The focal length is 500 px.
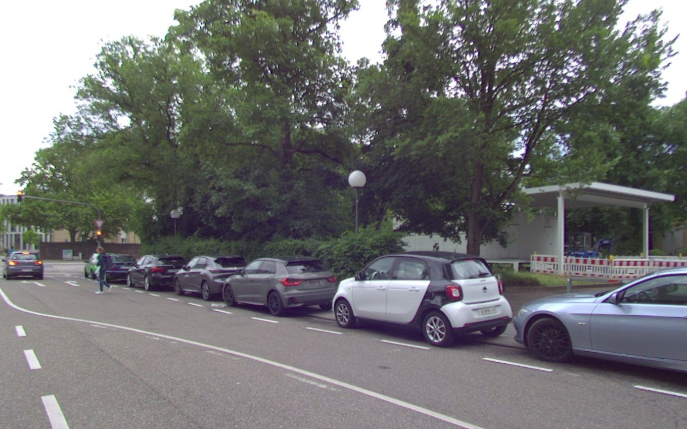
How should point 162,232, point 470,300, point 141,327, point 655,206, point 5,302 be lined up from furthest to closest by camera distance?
point 655,206 > point 162,232 > point 5,302 > point 141,327 > point 470,300

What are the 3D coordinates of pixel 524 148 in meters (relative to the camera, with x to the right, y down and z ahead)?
(6.53, -2.32, 18.99)

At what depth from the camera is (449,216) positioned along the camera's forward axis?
20.1 meters

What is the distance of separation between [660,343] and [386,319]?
4310mm

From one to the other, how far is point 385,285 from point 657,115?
1045cm

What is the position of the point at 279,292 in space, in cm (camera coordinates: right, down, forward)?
(-154, 180, 1186)

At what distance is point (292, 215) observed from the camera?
21645mm

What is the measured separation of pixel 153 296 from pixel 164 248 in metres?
10.1

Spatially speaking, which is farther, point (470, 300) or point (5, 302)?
point (5, 302)

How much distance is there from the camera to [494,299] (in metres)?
8.72

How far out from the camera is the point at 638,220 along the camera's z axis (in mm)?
40006

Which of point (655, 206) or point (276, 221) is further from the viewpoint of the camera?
point (655, 206)

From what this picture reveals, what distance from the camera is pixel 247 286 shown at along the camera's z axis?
43.3 feet

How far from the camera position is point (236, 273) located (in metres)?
13.5

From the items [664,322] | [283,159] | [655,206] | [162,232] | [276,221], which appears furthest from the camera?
[655,206]

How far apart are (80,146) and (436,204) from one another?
23.0 metres

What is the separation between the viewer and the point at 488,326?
8.33 metres

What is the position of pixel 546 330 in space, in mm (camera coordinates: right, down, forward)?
(3008, 1685, 7653)

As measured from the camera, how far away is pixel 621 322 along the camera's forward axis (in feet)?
21.8

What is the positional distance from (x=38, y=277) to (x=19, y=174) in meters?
50.8

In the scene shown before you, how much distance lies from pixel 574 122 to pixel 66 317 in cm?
1586

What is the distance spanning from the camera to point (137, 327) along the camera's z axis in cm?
972

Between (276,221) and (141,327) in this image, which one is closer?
(141,327)
